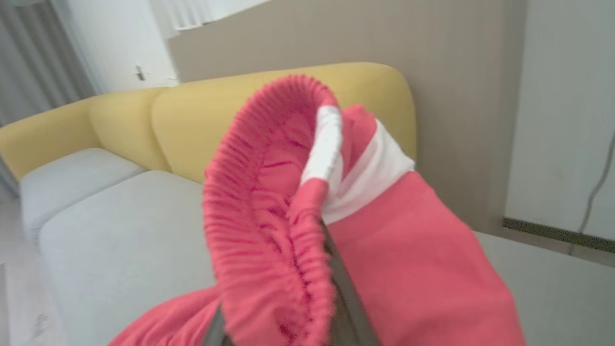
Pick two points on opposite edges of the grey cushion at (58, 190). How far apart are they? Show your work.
True size ≈ 58.6 cm
Edges: (22, 214), (113, 154)
Apparent size = √((113 - 22)² + (214 - 154)²) = 109 px
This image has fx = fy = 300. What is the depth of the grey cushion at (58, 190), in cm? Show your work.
Distance = focal length · true size / apparent size = 300 · 58.6 / 109 = 161.3 cm
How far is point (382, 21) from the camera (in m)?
0.764
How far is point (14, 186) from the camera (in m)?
2.686
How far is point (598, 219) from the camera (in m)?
0.852
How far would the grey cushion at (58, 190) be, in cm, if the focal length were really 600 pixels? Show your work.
Distance = focal length · true size / apparent size = 600 · 58.6 / 109 = 322.6 cm
